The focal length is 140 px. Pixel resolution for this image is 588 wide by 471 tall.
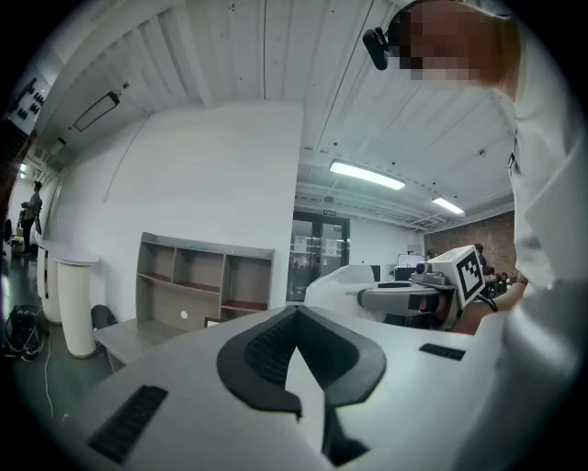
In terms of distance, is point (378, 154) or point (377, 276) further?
point (377, 276)

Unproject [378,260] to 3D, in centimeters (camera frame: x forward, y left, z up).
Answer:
(359.7, -243.1, -73.8)

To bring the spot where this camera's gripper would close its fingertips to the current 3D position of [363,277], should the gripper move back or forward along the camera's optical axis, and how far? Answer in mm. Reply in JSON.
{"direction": "forward", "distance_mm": 72}

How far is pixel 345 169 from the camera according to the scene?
5.328ft

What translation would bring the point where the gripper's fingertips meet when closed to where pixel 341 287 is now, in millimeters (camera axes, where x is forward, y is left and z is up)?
(65, -56, -17)

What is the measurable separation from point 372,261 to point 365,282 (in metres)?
4.065

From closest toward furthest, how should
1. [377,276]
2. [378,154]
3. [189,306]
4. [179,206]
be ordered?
[189,306] < [179,206] < [378,154] < [377,276]

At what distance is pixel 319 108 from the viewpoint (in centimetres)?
122.0

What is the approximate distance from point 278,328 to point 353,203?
3.712 meters

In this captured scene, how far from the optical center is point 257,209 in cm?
88.9

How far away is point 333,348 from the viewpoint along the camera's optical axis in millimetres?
63

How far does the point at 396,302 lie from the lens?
13.9 cm

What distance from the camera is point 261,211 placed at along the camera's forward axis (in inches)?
35.04

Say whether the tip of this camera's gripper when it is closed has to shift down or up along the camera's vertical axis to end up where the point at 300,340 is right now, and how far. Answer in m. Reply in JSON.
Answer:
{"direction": "down", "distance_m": 0.030}

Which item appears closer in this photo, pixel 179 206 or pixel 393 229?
pixel 179 206

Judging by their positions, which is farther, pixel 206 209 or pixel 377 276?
pixel 377 276

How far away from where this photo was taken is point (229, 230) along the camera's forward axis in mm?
840

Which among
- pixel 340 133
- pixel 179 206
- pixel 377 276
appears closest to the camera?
pixel 179 206

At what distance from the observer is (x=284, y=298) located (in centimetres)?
80.5

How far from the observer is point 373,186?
2.570 meters

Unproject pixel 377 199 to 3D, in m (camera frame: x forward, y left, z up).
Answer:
(2.852, -1.920, 0.828)

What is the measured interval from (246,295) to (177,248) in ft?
1.612

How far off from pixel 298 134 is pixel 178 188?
1.073 meters

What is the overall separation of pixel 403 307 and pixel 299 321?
139 mm

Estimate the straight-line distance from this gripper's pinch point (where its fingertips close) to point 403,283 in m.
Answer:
0.188

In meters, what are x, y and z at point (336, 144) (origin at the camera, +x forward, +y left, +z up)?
(1.725, -0.615, 1.287)

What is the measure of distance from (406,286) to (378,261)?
4.146 metres
